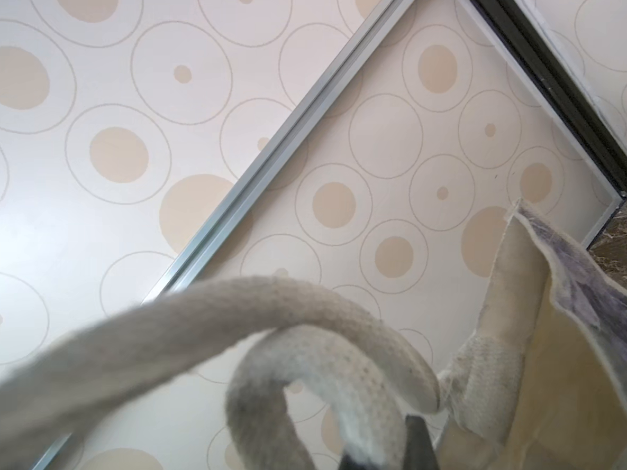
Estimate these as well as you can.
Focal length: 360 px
| the point at <396, 161> distance to camera | 0.479 m |
| range to the point at <494, 28> | 0.441 m |
| the point at <397, 318> camera range | 0.518 m |
| viewer distance to the point at <478, 236> | 0.503 m |
